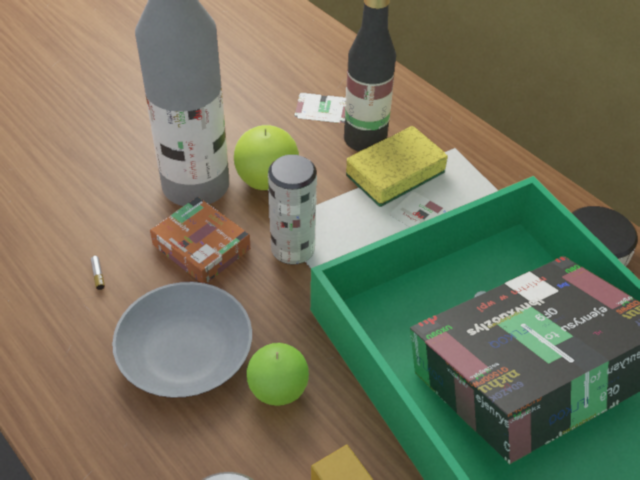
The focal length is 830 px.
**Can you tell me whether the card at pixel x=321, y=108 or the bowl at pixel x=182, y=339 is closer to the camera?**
The bowl is the nearer one.

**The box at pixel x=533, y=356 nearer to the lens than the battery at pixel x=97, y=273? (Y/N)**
Y

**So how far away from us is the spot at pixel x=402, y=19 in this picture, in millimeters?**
It's about 1653 millimeters away.

